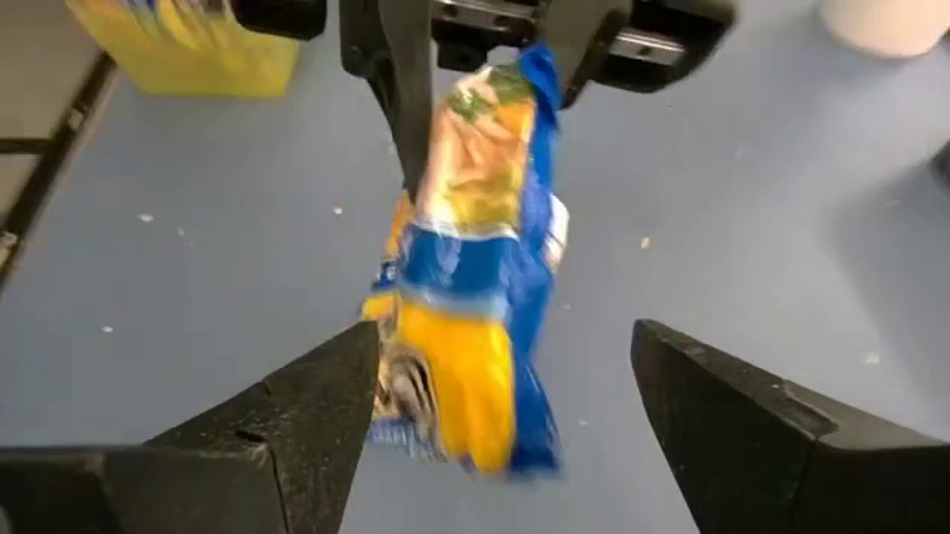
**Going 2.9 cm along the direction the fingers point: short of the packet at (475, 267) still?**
no

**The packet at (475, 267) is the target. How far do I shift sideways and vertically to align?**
left by 1.0 cm, up by 1.3 cm

